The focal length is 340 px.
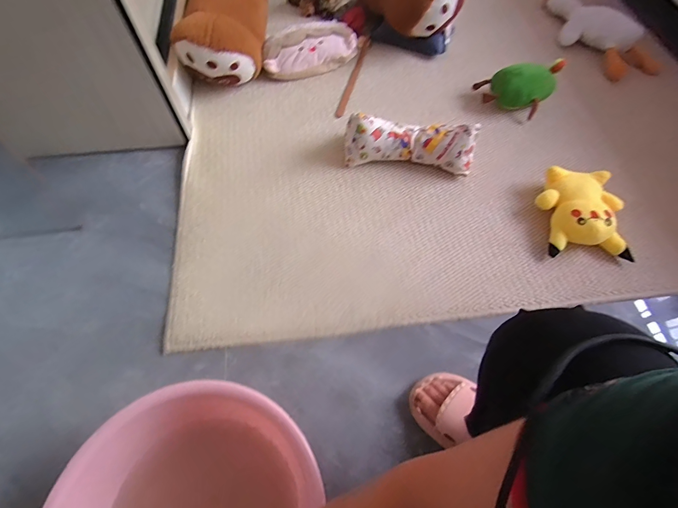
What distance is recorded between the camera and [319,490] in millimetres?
477

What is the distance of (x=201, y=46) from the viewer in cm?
86.8

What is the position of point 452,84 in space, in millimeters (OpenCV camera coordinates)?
(353, -527, 1072)

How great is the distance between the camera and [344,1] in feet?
3.956

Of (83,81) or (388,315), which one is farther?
(83,81)

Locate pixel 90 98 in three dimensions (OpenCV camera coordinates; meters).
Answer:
(-0.555, -0.348, 0.770)

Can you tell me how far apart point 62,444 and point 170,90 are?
738 millimetres

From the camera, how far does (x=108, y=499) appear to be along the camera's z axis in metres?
0.512

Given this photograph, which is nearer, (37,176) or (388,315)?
(388,315)

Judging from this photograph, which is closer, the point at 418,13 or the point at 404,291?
the point at 404,291

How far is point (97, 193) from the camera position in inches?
32.64

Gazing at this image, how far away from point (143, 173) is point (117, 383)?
51.6cm

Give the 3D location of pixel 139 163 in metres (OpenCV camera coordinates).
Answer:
(-0.516, -0.234, 0.893)

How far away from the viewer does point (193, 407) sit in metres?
0.597

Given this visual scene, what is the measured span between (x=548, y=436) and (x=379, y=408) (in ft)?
1.558

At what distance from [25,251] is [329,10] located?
3.820 ft

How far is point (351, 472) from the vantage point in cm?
57.3

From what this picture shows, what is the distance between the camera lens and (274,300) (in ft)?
2.416

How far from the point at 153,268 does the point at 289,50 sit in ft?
2.455

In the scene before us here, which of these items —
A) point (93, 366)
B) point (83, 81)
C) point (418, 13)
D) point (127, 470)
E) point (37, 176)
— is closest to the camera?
point (127, 470)

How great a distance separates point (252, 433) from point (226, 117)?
2.703ft

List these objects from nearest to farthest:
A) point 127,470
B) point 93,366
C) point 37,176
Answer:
point 127,470, point 93,366, point 37,176

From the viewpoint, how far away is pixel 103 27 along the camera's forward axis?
656 millimetres
